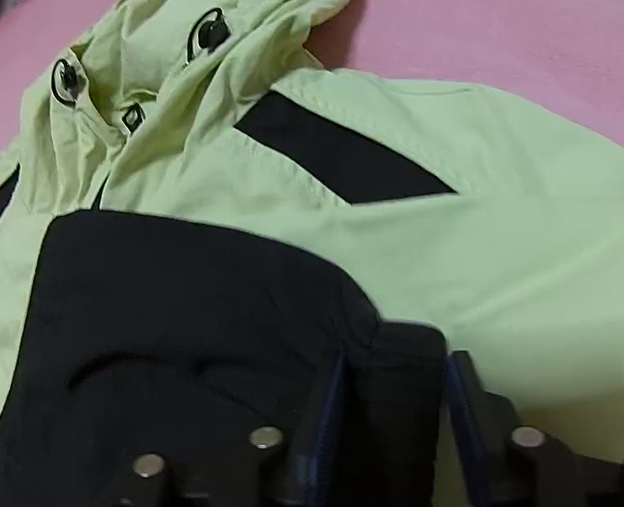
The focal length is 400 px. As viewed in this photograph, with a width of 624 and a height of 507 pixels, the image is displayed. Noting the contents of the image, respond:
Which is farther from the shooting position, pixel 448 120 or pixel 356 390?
pixel 448 120

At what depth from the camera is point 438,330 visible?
0.386 feet

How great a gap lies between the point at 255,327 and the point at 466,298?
69 mm

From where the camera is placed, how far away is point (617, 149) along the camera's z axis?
132mm

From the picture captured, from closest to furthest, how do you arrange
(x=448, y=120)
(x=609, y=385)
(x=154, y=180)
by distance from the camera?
(x=609, y=385)
(x=448, y=120)
(x=154, y=180)

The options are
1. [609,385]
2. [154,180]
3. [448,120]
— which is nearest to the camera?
[609,385]

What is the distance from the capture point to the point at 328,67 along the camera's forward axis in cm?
20.6

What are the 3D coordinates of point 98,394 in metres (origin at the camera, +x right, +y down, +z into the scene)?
(-0.084, 0.051, 0.128)

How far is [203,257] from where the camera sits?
0.466ft

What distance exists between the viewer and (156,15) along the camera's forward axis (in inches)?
8.21

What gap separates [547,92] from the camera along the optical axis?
163 mm

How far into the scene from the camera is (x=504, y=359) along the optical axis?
11.0 cm

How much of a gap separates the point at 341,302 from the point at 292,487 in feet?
0.22

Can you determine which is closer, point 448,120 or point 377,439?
point 377,439

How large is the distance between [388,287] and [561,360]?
0.06 meters

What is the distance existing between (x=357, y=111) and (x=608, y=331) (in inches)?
5.25

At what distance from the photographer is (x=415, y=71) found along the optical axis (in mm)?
189

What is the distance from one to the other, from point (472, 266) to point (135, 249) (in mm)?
128

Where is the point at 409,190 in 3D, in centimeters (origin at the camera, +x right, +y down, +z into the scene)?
(3.6, -2.4, 14.3)

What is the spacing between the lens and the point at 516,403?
10.3 centimetres

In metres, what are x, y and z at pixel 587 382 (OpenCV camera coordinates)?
(0.083, 0.041, 0.097)

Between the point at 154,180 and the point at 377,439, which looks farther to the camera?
the point at 154,180

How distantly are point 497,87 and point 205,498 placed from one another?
0.20 metres
